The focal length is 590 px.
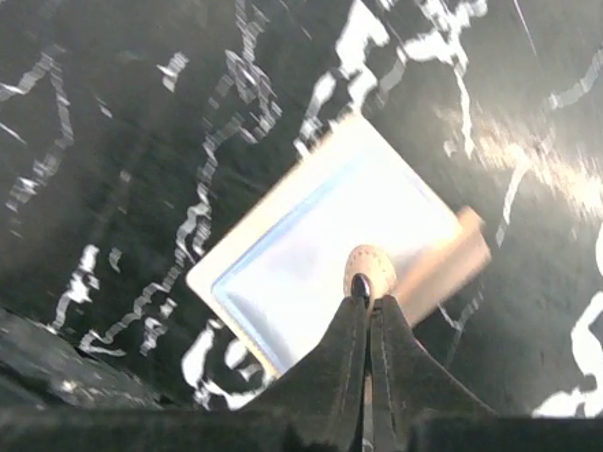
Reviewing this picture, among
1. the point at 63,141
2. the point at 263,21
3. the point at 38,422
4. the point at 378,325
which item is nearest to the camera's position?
the point at 38,422

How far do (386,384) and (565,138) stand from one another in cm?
18.4

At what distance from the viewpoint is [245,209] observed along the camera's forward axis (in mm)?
266

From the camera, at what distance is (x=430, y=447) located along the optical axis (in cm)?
3.3

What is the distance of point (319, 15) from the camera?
25.8 cm

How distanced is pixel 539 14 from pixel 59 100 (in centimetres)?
21.6

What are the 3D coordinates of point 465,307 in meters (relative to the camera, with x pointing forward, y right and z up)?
(0.243, 0.069, -0.035)

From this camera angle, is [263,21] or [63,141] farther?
[63,141]

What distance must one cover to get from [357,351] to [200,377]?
0.593 feet

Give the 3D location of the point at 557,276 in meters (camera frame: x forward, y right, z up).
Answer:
(0.234, 0.106, -0.021)

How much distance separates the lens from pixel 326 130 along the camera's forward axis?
0.843 ft

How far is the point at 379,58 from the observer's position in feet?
0.825

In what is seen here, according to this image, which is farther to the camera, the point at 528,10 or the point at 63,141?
the point at 63,141

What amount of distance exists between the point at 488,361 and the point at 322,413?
182 millimetres

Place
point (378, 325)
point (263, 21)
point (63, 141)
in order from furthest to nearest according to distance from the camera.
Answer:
point (63, 141) → point (263, 21) → point (378, 325)

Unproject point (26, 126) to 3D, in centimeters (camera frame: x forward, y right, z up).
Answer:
(29.0, -12.5, 4.6)

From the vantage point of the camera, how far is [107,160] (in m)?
0.280

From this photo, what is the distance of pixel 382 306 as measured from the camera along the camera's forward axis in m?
0.133

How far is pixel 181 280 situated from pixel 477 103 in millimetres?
151

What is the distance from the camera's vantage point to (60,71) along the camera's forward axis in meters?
0.286

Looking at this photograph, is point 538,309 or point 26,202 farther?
point 26,202

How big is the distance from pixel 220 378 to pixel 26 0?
0.639 feet

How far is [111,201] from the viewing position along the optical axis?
0.280 metres
